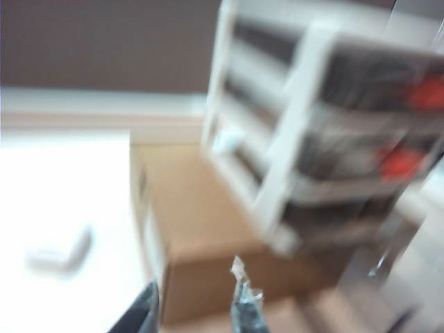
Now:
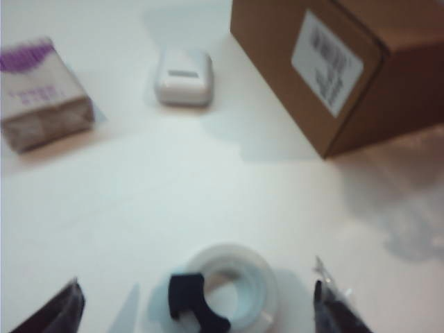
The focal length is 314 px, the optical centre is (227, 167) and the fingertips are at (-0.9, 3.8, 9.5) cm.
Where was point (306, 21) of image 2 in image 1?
[148, 213]
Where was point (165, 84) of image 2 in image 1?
[36, 258]
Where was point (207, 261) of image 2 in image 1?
out of view
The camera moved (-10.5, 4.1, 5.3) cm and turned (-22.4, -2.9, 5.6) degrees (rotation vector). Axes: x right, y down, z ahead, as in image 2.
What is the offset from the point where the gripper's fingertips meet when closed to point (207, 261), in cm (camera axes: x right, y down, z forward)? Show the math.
Match in image 1: out of view, so can't triangulate
Estimated depth ≈ 15.7 cm
Right of the camera = (x - centre x) * depth / focal length = (207 - 227) * 15.7 / 314 = -1.0 cm
Down from the camera = (y - centre y) * depth / focal length = (261 - 167) * 15.7 / 314 = 4.7 cm
From the fingertips = (right, down, depth) - fingertips = (-1.0, 4.7, 15.7) - (-0.9, 3.8, 9.5) = (-0.1, 0.9, 6.2) cm
Would closing now pinch that exact spot? no
